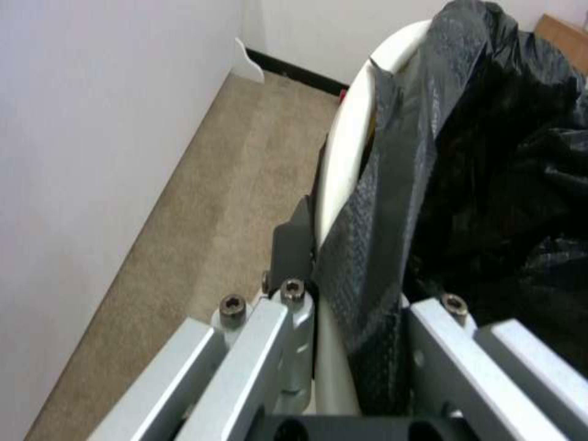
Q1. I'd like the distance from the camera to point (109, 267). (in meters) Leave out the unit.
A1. 0.502

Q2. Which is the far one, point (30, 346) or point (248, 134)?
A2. point (248, 134)

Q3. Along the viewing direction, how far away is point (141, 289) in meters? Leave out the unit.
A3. 0.546

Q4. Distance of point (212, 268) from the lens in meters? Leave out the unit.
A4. 0.631

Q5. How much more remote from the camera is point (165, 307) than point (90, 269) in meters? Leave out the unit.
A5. 0.098

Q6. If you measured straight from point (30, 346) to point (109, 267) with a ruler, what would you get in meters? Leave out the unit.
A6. 0.157

